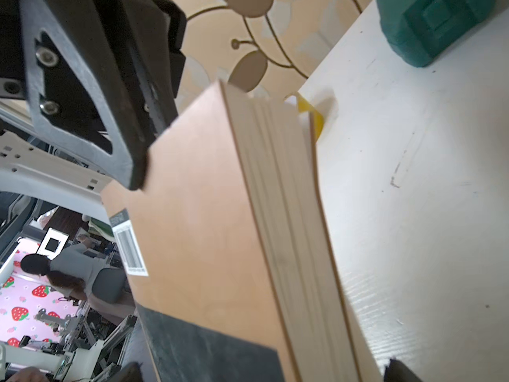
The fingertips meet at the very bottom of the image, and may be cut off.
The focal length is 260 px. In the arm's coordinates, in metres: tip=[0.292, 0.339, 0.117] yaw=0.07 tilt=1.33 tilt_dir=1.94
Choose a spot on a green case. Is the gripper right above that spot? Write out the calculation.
Green case: pixel (423, 23)
Where the gripper would land: (259, 378)
Gap right in the picture ≈ 0.123 m
Gap up in the picture ≈ 0.257 m
Picture right, in the arm's axes = (cos(yaw), sin(yaw)) = (cos(0.07), sin(0.07)) = (0.998, 0.070)
Picture up, in the arm's axes = (-sin(yaw), cos(yaw)) = (-0.070, 0.998)
Move = gap right × picture right + gap up × picture up = 0.123 × (0.998, 0.070) + 0.257 × (-0.070, 0.998) = (0.105, 0.265) m
New position = tip + move = (0.292, 0.339) + (0.105, 0.265) = (0.397, 0.604) m
Length of the move = √(0.105² + 0.265²) = 0.285 m
Lined up (within 0.02 m)? 0.285 ≥ 0.02, so no
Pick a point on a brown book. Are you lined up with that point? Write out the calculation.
Brown book: pixel (221, 231)
Where the gripper would land: (259, 378)
Gap right in the picture ≈ 0.026 m (measured in the arm's xy plane; from this camera angle, the point appears left of the landing spot)
Gap up in the picture ≈ 0.027 m
Picture right, in the arm's axes = (cos(yaw), sin(yaw)) = (cos(0.07), sin(0.07)) = (0.998, 0.070)
Picture up, in the arm's axes = (-sin(yaw), cos(yaw)) = (-0.070, 0.998)
Move = gap right × picture right + gap up × picture up = 0.026 × (0.998, 0.070) + 0.027 × (-0.070, 0.998) = (0.024, 0.029) m
New position = tip + move = (0.292, 0.339) + (0.024, 0.029) = (0.316, 0.368) m
Length of the move = √(0.024² + 0.029²) = 0.038 m
Lined up (within 0.02 m)? 0.038 ≥ 0.02, so no
